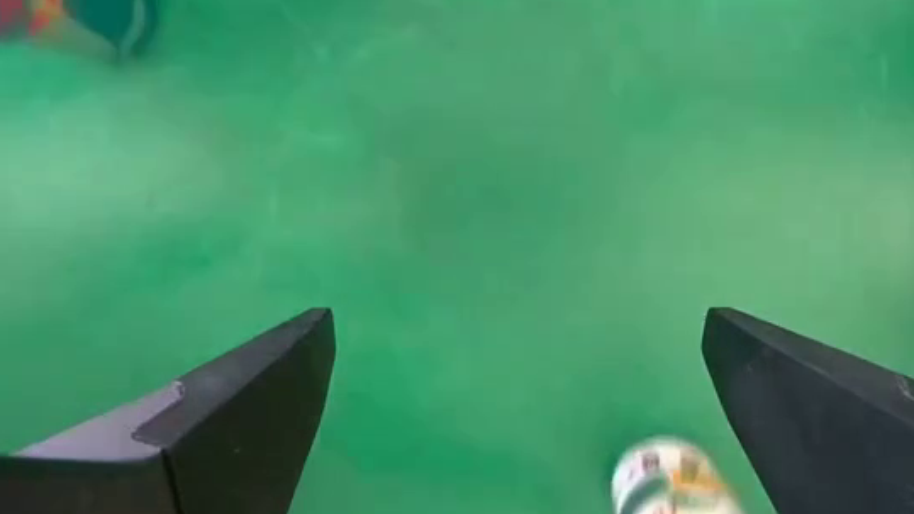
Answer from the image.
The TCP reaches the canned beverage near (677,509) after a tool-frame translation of 7.7 cm to the right, 14.1 cm down and 9.3 cm forward.
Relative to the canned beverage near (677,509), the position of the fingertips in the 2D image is higher.
